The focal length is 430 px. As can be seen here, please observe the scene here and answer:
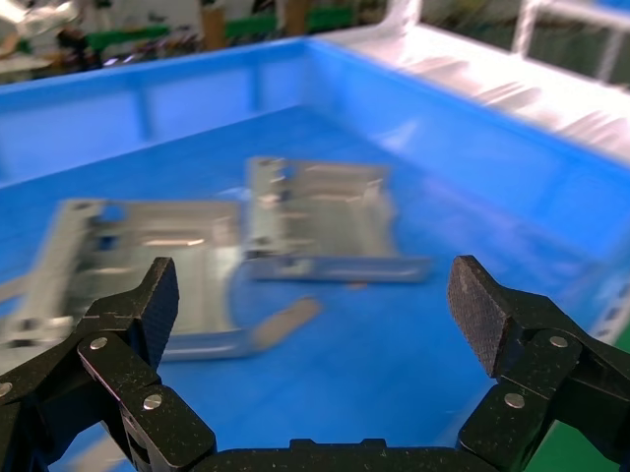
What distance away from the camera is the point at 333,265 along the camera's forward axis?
305 millimetres

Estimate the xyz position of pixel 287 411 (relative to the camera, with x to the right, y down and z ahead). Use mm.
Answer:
(-15, 93, 225)

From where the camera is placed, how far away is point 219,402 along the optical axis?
224 millimetres

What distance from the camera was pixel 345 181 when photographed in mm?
388

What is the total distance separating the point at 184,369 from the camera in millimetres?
238

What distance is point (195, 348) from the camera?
0.795ft

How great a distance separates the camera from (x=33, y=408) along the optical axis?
0.290 ft

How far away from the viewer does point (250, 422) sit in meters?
0.22

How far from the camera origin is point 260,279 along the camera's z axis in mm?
298

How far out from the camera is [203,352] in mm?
243

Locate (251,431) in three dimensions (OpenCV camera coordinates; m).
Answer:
(-0.033, 0.099, 0.214)
